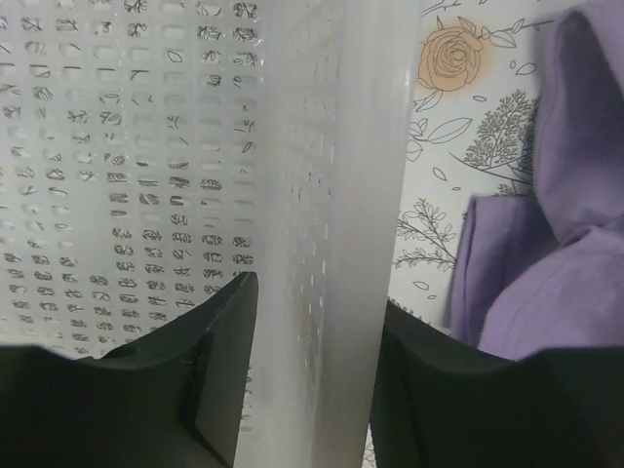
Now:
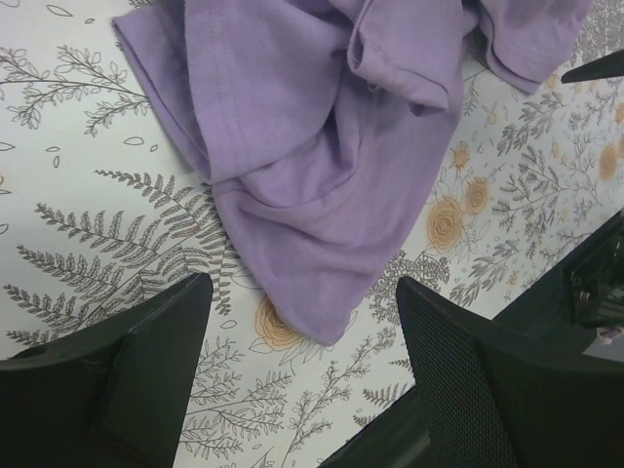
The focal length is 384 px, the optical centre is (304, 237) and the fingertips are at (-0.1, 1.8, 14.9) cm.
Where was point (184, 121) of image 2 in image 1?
[471, 300]
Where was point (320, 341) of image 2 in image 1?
out of view
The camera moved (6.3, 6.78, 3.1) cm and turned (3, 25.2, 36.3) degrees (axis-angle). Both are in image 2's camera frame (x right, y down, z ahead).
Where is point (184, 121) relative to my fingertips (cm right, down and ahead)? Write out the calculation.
Same point in image 1: (471, 300)
Lens distortion: small
With the camera's turn undone = (471, 300) rotated by (-3, -25.2, -36.3) degrees = (313, 261)
Disparity in y = 261 − 121 = 140 px
Pixels from centre = 261 − 237 = 24 px
Depth = (focal length × move down − pixels from centre × move ahead) ÷ disparity = (384 × 6.78 − 24 × 3.1) ÷ 140 = (2603.52 − 74.4) ÷ 140 = 2529.12 ÷ 140 = 18.1 cm
Right of the camera = (x − centre x) × depth ÷ focal length = (184 − 304) × 18.1 ÷ 384 = -5.7 cm
Down from the camera = (y − centre y) × depth ÷ focal length = (121 − 237) × 18.1 ÷ 384 = -5.5 cm
Offset = (right, down, depth) − fingertips = (-5.7, -5.5, 18.1) − (-0.1, 1.8, 14.9) = (-5.6, -7.3, 3.2) cm
Is that point where the fingertips would close? no
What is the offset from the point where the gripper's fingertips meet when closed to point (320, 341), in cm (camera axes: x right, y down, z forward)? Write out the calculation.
Same point in image 1: out of view, so can't triangulate
Estimated depth ≈ 23.0 cm
Right of the camera = (x − centre x) × depth ÷ focal length = (320 − 304) × 23.0 ÷ 384 = 1.0 cm
Down from the camera = (y − centre y) × depth ÷ focal length = (341 − 237) × 23.0 ÷ 384 = 6.2 cm
Offset = (right, down, depth) − fingertips = (1.0, 6.2, 23.0) − (-0.1, 1.8, 14.9) = (1.1, 4.4, 8.1) cm
Is that point where the fingertips would close? no
